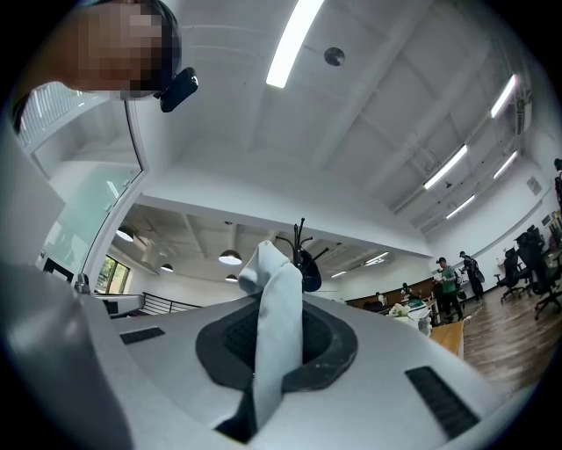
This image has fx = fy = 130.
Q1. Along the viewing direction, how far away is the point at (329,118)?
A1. About 1.86 meters.

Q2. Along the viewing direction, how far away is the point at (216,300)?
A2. About 5.04 meters.

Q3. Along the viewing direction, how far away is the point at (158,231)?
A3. About 3.79 meters.

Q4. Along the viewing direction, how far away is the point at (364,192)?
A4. About 3.05 meters.

